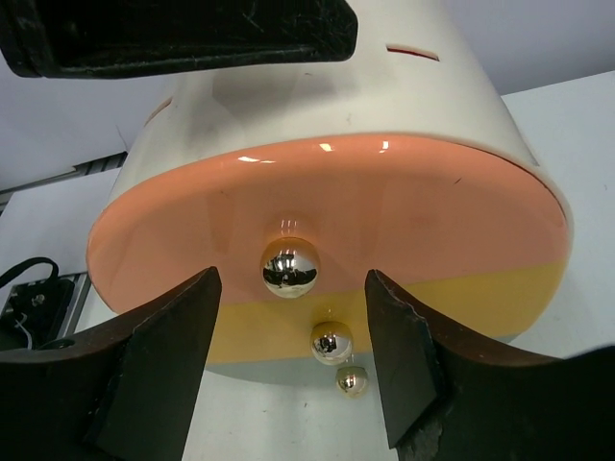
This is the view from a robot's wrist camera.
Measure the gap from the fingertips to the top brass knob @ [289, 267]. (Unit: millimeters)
The top brass knob @ [289, 267] lies roughly 15 mm from the fingertips.
